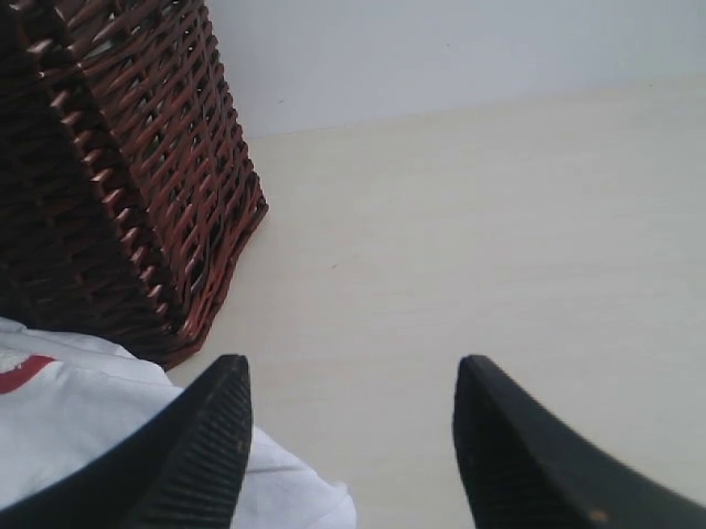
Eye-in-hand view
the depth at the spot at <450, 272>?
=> Approximately 42.5 centimetres.
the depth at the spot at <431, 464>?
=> Approximately 29.6 centimetres.
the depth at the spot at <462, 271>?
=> Approximately 42.4 centimetres.
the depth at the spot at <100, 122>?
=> Approximately 29.4 centimetres.
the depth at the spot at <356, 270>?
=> Approximately 44.7 centimetres.
